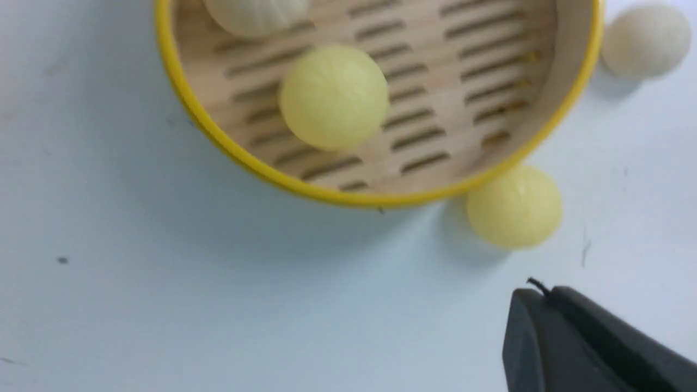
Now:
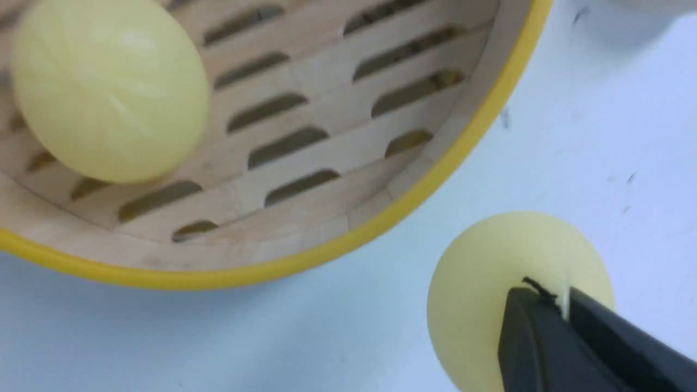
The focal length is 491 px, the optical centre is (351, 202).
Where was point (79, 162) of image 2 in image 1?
[316, 138]
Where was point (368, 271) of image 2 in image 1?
[453, 242]
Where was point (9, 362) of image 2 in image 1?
[185, 308]
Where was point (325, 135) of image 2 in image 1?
[444, 133]
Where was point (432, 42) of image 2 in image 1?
[510, 83]
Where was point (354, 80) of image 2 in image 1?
[465, 105]
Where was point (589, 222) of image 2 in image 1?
[597, 211]
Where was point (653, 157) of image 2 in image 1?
[635, 168]
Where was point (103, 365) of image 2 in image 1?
[257, 311]
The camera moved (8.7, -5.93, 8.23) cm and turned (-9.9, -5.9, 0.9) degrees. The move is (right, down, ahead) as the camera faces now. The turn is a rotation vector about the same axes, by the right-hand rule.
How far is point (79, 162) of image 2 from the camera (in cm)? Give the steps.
In image 1: (316, 138)
Lens distortion: small
Without the rotation = (316, 138) rotated by (9.9, 5.9, -0.9) degrees = (365, 49)
Disparity in x = 365 - 79 = 286 px
Pixels from centre = 365 - 351 = 14 px
Depth = (focal length * move right - pixels from centre * move ahead) / disparity = (491 * 8.7 - 14 * 8.23) / 286 = (4271.7 - 115.22) / 286 = 4156.48 / 286 = 14.5 cm
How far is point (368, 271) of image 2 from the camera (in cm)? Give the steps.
In image 1: (453, 242)
Lens distortion: small
Without the rotation = (453, 242) rotated by (9.9, 5.9, -0.9) degrees = (507, 155)
Disparity in x = 507 - 368 = 139 px
Pixels from centre = 507 - 351 = 156 px
Depth = (focal length * move right - pixels from centre * move ahead) / disparity = (491 * 8.7 - 156 * 8.23) / 139 = (4271.7 - 1283.88) / 139 = 2987.82 / 139 = 21.5 cm
